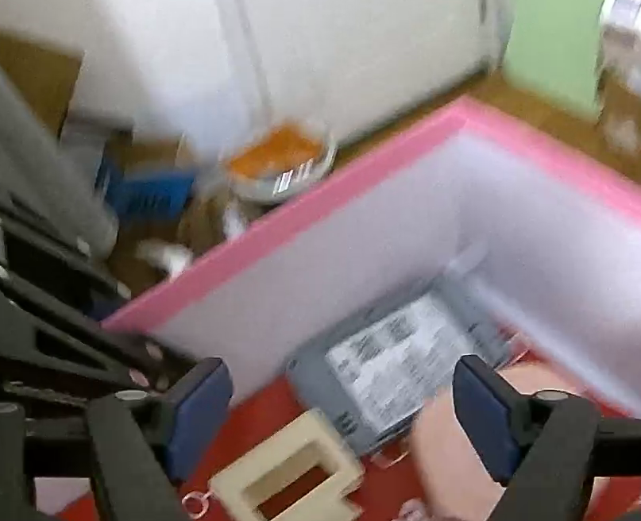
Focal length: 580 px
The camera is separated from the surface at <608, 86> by 124 cm.
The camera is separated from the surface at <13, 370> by 14 cm.
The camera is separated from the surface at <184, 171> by 110 cm.
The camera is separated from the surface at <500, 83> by 165 cm.
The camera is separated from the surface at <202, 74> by 119 cm.
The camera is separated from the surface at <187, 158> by 114 cm.
